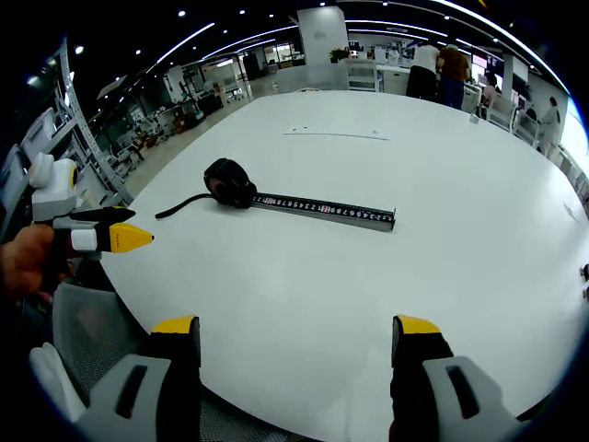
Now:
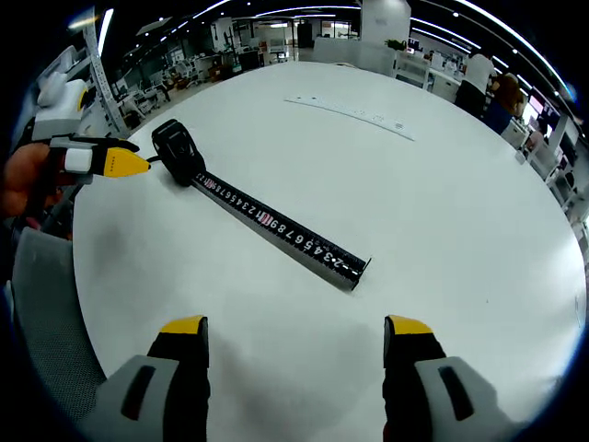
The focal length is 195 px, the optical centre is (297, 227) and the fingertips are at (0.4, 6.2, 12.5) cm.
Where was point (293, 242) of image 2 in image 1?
[349, 215]
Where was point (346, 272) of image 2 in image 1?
[385, 220]
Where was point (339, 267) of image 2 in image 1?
[380, 219]
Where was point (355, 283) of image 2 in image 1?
[392, 225]
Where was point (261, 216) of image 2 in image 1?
[322, 208]
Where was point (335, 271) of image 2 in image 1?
[380, 221]
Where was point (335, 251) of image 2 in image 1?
[374, 212]
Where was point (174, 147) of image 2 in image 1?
[235, 179]
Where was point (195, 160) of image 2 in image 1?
[249, 188]
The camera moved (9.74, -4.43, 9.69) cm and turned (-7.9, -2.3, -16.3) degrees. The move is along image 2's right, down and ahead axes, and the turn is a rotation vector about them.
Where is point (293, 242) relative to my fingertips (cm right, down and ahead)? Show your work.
In image 1: (349, 215)
Lens distortion: small
With the camera's turn undone = (349, 215) rotated by (7.9, 2.3, 16.3) degrees = (363, 204)
Shift in x = 363 - 293 = 70 px
Pixels from centre = 363 - 297 = 66 px
Depth = (focal length * move right - pixels from centre * move ahead) / shift = (195 * 9.74 - 66 * 9.69) / 70 = (1899.3 - 639.54) / 70 = 1259.76 / 70 = 18.0 cm
Right of the camera = (x - centre x) * depth / focal length = (293 - 297) * 18.0 / 195 = -0.4 cm
Down from the camera = (y - centre y) * depth / focal length = (242 - 227) * 18.0 / 195 = 1.4 cm
From the fingertips = (right, down, depth) - fingertips = (-0.4, 1.4, 18.0) - (0.4, 6.2, 12.5) = (-0.8, -4.8, 5.5) cm
Between the fingers? no
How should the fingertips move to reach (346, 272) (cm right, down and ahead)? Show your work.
In image 1: (385, 220)
Lens distortion: small
With the camera's turn undone = (385, 220) rotated by (7.9, 2.3, 16.3) degrees = (397, 220)
Shift in y = 220 - 272 = -52 px
Pixels from centre = 220 - 227 = -7 px
Depth = (focal length * move down - pixels from centre * move ahead) / shift = (195 * (-4.43) - (-7) * 9.69) / (-52) = (-863.85 - (-67.83)) / (-52) = -796.02 / (-52) = 15.3 cm
Right of the camera = (x - centre x) * depth / focal length = (346 - 297) * 15.3 / 195 = 3.8 cm
Down from the camera = (y - centre y) * depth / focal length = (272 - 227) * 15.3 / 195 = 3.5 cm
From the fingertips = (right, down, depth) - fingertips = (3.8, 3.5, 15.3) - (0.4, 6.2, 12.5) = (3.4, -2.7, 2.8) cm
Between the fingers? no
